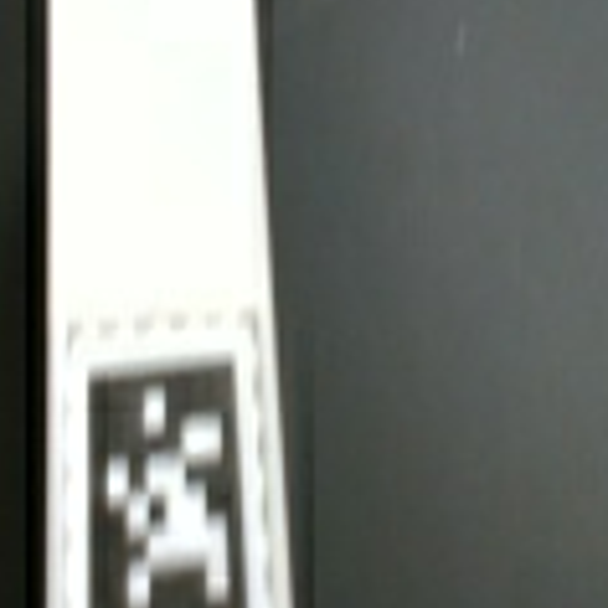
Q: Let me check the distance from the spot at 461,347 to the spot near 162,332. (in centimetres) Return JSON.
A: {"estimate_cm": 6.2}
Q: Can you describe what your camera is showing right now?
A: A blurry close-up shows a white strip bearing a black-and-white pixelated tag, set against a plain dark grey surface.
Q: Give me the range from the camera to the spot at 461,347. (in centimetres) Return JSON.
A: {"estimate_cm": 14.9}
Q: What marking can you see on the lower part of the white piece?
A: It has a black square-style marker with a blocky white pattern inside, framed by a dashed line.
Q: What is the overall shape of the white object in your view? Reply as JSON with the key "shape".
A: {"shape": "long, straight strip"}
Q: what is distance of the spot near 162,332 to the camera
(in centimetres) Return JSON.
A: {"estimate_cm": 10.9}
